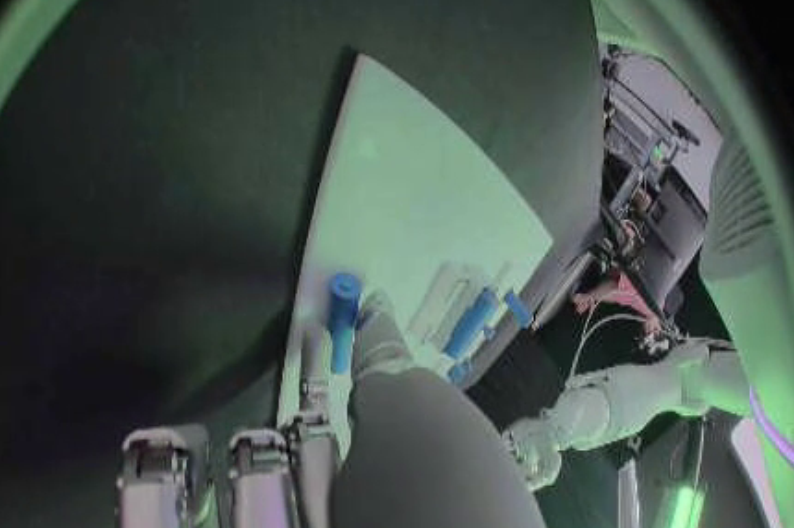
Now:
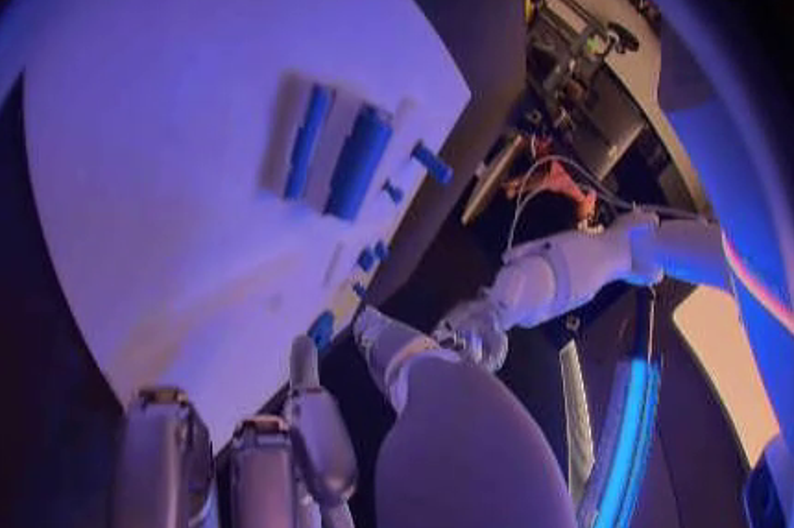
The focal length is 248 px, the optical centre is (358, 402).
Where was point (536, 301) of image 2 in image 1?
[591, 429]
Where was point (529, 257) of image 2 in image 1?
[588, 387]
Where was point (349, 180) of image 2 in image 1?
[464, 338]
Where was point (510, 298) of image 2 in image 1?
[569, 423]
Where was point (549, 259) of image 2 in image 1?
[606, 391]
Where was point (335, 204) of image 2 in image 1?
[451, 351]
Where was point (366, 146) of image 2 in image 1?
[480, 320]
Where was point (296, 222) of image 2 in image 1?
[419, 352]
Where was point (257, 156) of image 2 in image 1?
[413, 316]
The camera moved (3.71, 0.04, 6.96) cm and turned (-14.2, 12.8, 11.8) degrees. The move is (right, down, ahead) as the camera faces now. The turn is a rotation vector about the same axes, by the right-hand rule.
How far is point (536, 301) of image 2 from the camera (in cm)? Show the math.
Match in image 1: (591, 429)
Lens distortion: too large to triangulate
Estimated depth ~ 31.2 cm
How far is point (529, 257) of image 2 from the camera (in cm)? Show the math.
Match in image 1: (588, 387)
Lens distortion: too large to triangulate
Estimated depth ~ 31.2 cm
